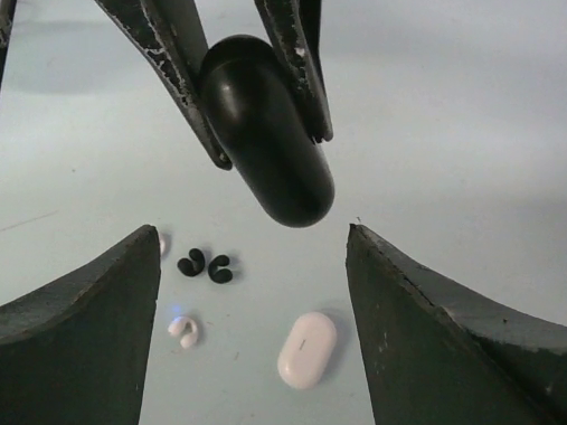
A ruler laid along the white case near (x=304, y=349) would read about 7 cm.
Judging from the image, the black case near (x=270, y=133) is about 6 cm long.
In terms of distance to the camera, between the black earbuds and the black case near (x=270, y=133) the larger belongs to the black earbuds.
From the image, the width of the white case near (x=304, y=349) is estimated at 4 cm.
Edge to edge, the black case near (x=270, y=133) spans 2 cm.
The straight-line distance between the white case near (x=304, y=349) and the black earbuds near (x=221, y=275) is 10 cm.
